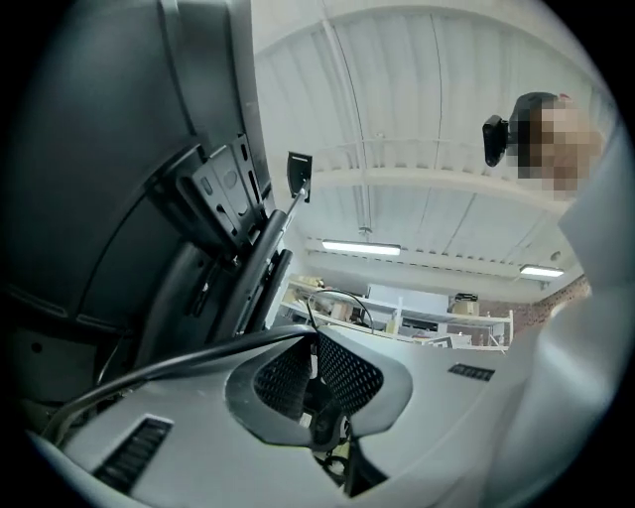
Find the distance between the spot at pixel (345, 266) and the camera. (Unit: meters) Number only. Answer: 3.39
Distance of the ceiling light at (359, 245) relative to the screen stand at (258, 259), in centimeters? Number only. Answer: 204
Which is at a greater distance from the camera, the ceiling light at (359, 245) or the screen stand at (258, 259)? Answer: ceiling light
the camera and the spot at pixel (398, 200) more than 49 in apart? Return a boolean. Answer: true
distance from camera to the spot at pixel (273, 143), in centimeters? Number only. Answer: 169
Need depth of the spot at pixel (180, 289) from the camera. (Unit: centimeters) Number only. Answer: 22
